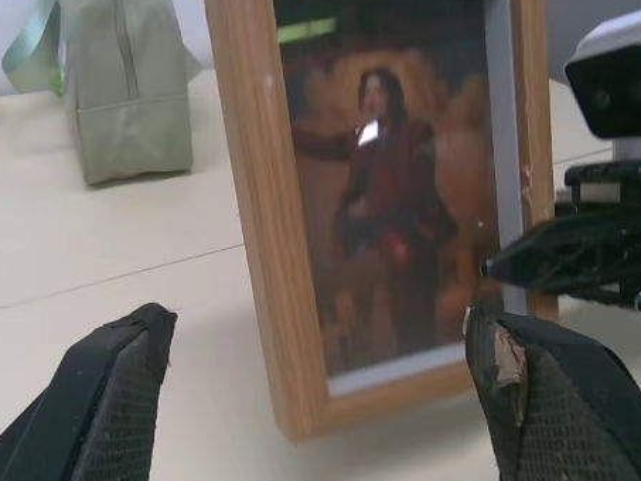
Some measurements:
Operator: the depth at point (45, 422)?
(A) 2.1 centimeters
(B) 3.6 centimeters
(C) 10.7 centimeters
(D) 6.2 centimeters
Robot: D
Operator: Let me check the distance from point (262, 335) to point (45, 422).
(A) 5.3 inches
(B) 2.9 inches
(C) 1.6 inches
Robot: A
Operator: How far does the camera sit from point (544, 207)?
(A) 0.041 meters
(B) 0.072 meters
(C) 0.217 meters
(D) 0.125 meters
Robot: C
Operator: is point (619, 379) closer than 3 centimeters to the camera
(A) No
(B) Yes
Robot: A
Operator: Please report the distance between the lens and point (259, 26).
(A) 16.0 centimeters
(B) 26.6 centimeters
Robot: A
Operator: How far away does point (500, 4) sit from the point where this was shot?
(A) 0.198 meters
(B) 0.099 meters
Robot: A
